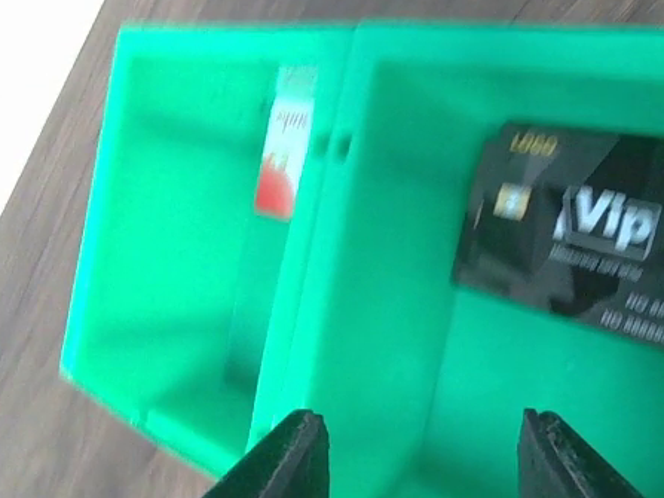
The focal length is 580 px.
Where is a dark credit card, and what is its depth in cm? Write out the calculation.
Location: (630, 235)
Endpoints: (593, 322), (639, 136)
Apparent span = √((639 − 593)² + (322 − 136)²) = 192 px
Physical span ≈ 6.0 cm
Distance from the camera = focal length × physical span ÷ apparent span = 580 × 6.0 ÷ 192 = 18.1 cm
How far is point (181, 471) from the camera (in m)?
0.31
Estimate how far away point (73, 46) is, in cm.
39.1
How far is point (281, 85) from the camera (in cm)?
27.3
